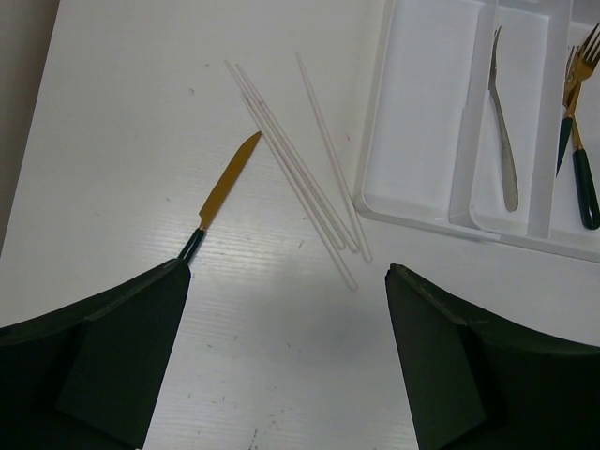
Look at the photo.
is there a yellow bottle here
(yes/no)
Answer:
no
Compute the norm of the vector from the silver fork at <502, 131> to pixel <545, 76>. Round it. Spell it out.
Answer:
eight centimetres
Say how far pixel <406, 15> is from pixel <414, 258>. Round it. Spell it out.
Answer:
twenty-six centimetres
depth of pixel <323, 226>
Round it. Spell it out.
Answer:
thirty-seven centimetres
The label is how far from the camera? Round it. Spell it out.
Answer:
no label in view
